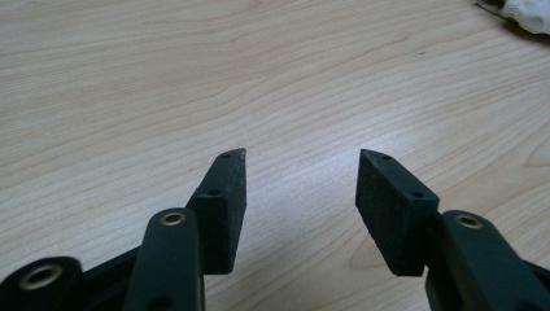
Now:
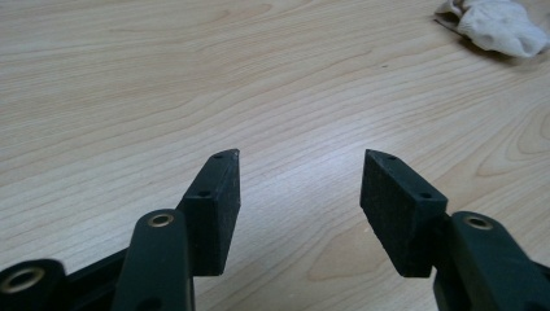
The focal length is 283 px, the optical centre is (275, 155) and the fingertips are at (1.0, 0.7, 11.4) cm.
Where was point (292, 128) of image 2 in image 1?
[328, 117]
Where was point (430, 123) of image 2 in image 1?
[473, 111]
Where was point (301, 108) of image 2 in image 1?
[337, 96]
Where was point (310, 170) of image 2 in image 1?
[348, 158]
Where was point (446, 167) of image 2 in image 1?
[493, 157]
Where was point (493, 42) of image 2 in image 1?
[543, 24]
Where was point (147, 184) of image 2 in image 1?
[187, 170]
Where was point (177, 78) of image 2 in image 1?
[212, 67]
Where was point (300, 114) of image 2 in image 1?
[336, 102]
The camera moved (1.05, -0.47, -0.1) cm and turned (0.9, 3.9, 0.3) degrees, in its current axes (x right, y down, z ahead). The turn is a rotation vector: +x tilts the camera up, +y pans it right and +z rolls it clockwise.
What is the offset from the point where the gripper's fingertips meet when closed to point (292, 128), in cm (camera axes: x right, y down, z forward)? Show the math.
Same point in image 1: (328, 117)
Lens distortion: small
Corrected for the turn = (328, 117) rotated by (-0.9, -3.9, -0.3) degrees = (308, 122)
Disparity in x = 308 − 292 = 16 px
Pixels from centre = 308 − 275 = 33 px
Depth = (focal length × move right − pixels from centre × move ahead) ÷ disparity = (283 × 1.05 − 33 × (-0.1)) ÷ 16 = (297.15 − (-3.3)) ÷ 16 = 300.45 ÷ 16 = 18.8 cm
Right of the camera = (x − centre x) × depth ÷ focal length = (292 − 275) × 18.8 ÷ 283 = 1.1 cm
Down from the camera = (y − centre y) × depth ÷ focal length = (128 − 155) × 18.8 ÷ 283 = -1.8 cm
Offset = (right, down, depth) − fingertips = (1.1, -1.8, 18.8) − (1.0, 0.7, 11.4) = (0.1, -2.5, 7.4) cm
If I closed now, would that point be between the fingertips? no
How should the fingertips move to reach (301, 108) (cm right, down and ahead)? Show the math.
Same point in image 1: (337, 96)
Lens distortion: small
Corrected for the turn = (337, 96) rotated by (-0.9, -3.9, -0.3) degrees = (317, 101)
Disparity in x = 317 − 301 = 16 px
Pixels from centre = 317 − 275 = 42 px
Depth = (focal length × move right − pixels from centre × move ahead) ÷ disparity = (283 × 1.05 − 42 × (-0.1)) ÷ 16 = (297.15 − (-4.2)) ÷ 16 = 301.35 ÷ 16 = 18.8 cm
Right of the camera = (x − centre x) × depth ÷ focal length = (301 − 275) × 18.8 ÷ 283 = 1.7 cm
Down from the camera = (y − centre y) × depth ÷ focal length = (108 − 155) × 18.8 ÷ 283 = -3.1 cm
Offset = (right, down, depth) − fingertips = (1.7, -3.1, 18.8) − (1.0, 0.7, 11.4) = (0.7, -3.8, 7.4) cm
If I closed now, would that point be between the fingertips? no
